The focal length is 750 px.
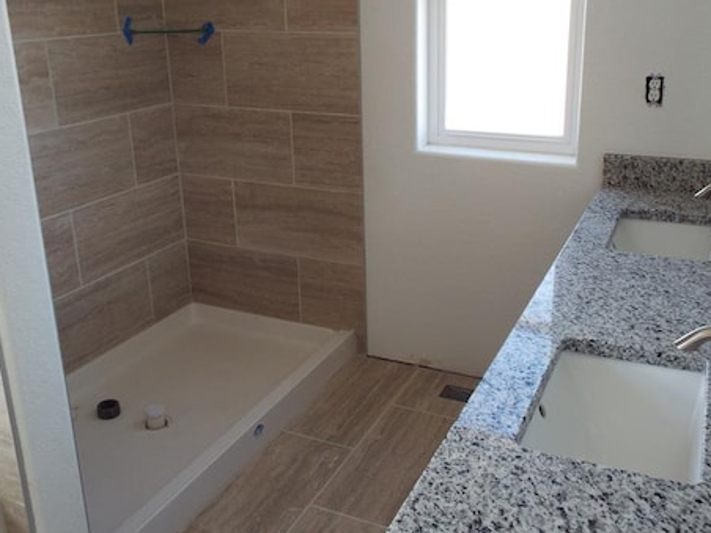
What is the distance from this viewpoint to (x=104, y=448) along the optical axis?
2.77 metres

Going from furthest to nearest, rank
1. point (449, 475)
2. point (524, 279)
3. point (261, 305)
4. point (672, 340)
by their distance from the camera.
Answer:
point (261, 305) → point (524, 279) → point (672, 340) → point (449, 475)

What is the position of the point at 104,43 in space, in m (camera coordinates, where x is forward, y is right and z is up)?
(2.92, -0.98, 0.87)

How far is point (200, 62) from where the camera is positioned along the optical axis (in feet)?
10.5

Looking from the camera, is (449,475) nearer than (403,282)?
Yes

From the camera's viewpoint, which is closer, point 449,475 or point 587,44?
point 449,475

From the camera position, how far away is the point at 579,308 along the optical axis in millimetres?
1691

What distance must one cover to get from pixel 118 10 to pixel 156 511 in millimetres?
1905

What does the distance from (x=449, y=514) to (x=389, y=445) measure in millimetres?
1650

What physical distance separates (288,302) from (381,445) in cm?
94

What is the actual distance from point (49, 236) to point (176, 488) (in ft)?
3.58

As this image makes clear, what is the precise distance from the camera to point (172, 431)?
112 inches

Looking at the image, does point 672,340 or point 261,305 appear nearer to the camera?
point 672,340

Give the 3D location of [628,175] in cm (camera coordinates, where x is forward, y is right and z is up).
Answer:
(256, 96, 32)

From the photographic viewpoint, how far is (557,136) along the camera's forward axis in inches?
111

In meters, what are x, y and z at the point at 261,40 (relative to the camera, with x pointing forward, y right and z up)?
(3.04, -0.38, 0.93)

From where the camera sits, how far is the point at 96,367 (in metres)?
3.14

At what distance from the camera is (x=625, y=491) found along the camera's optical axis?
1.12 metres

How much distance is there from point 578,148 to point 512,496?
1790 millimetres

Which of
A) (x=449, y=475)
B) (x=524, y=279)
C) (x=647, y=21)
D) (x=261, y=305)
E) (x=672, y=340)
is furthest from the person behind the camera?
(x=261, y=305)

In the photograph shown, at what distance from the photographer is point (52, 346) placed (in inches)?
68.9

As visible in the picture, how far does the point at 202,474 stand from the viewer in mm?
2428

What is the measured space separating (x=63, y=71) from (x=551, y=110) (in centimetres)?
183
